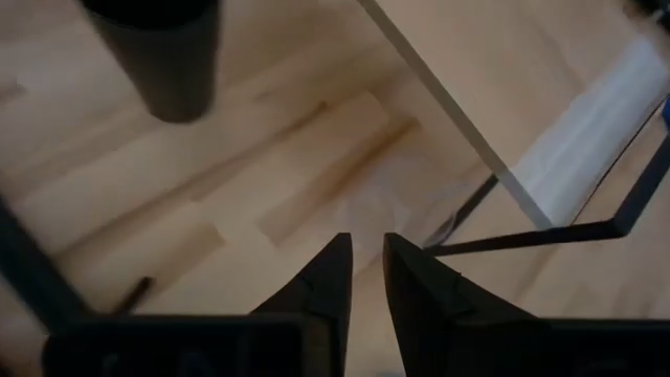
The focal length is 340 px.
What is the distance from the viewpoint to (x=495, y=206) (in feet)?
1.212

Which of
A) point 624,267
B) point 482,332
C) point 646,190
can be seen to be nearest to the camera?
point 482,332

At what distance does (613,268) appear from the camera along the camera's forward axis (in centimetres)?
40.6

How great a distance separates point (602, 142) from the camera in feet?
0.727

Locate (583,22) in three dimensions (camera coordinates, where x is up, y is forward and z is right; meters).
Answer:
(0.123, 0.244, 0.179)

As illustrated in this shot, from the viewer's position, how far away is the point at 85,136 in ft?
0.876

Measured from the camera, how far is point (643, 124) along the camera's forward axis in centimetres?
23.4

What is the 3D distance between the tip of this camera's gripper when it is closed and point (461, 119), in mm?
122

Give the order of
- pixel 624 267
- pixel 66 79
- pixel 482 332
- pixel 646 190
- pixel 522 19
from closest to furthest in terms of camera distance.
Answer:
pixel 482 332
pixel 646 190
pixel 522 19
pixel 66 79
pixel 624 267

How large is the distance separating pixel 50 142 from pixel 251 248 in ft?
0.572

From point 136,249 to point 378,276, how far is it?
0.203 metres

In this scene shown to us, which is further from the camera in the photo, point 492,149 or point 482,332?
point 492,149

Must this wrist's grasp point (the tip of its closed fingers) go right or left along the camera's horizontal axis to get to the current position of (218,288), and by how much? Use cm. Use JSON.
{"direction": "left", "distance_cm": 10.6}

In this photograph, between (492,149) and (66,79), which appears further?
(66,79)

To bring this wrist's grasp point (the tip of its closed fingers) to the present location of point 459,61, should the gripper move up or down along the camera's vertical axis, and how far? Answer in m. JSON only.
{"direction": "up", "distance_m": 0.096}

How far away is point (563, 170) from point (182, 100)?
10.36 inches

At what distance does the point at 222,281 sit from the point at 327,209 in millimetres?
108

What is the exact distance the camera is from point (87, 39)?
283 mm

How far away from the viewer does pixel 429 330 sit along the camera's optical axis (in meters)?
0.067

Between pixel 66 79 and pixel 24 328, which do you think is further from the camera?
pixel 66 79

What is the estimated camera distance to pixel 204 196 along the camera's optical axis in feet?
0.932

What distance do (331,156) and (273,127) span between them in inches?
2.37

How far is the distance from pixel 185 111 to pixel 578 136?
0.283 metres

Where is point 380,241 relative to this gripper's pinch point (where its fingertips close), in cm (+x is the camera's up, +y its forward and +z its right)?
(-2.8, 21.1, 3.1)

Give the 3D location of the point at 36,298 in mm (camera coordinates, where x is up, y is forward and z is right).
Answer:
(-71, 222, -199)

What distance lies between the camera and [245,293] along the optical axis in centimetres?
27.7

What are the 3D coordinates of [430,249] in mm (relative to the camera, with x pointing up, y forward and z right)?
(-57, 332, 91)
